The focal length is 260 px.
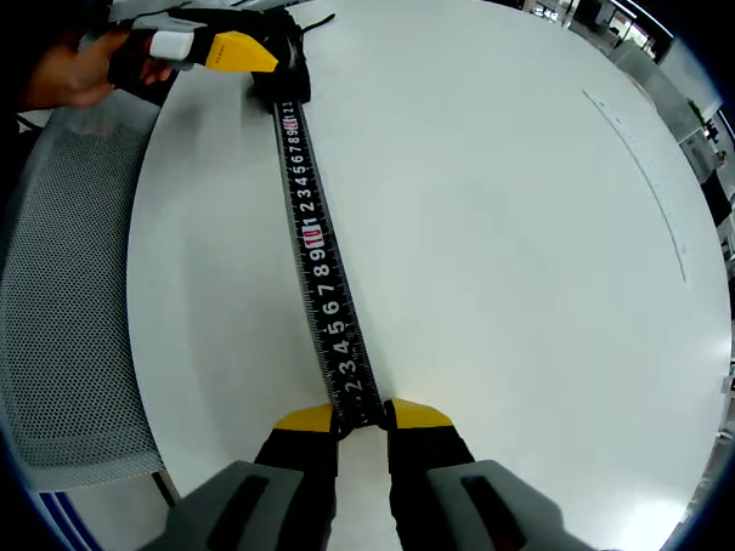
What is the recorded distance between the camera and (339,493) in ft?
0.363

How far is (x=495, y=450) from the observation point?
0.372 ft

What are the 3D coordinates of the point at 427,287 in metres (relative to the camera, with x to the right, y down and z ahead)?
(0.033, 0.006, 0.139)

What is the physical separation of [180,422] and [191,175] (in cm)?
19.5

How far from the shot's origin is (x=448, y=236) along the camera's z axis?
0.477ft

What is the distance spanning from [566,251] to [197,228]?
264 millimetres

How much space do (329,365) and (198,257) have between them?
0.390ft

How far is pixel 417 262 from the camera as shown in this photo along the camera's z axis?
14.2cm

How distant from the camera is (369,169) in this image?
0.158 metres

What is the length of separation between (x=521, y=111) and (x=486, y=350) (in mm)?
219

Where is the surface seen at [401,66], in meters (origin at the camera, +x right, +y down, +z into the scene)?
(0.034, -0.209, 0.191)

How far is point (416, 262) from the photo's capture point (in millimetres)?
142

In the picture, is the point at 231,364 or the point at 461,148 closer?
the point at 231,364

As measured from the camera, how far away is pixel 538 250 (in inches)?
5.57

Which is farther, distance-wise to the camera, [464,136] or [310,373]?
[464,136]

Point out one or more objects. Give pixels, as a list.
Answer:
- grey mesh chair (64, 297)
- case (280, 58)

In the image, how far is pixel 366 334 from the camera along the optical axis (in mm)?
134
